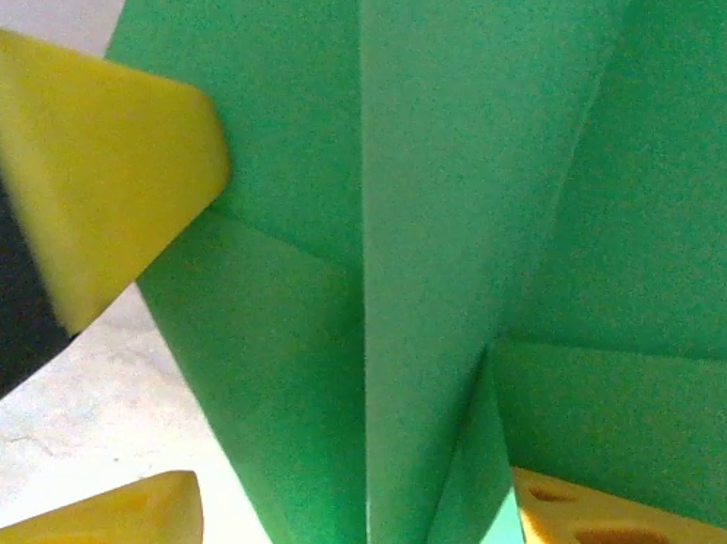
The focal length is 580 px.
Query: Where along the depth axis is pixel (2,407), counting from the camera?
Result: 16.9 cm
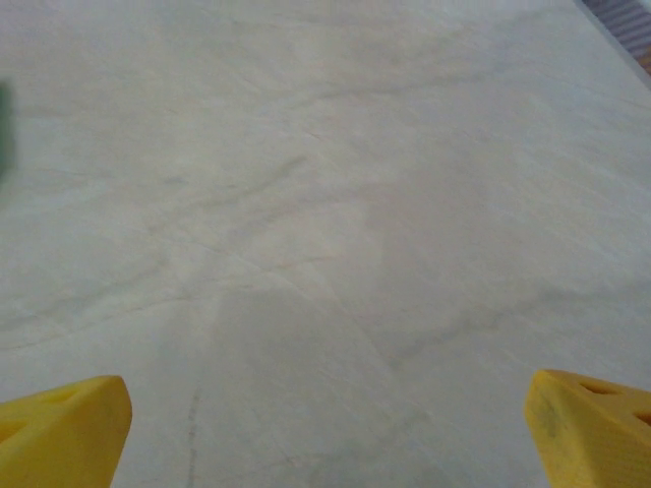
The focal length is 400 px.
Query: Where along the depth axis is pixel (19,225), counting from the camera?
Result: 20.2 cm
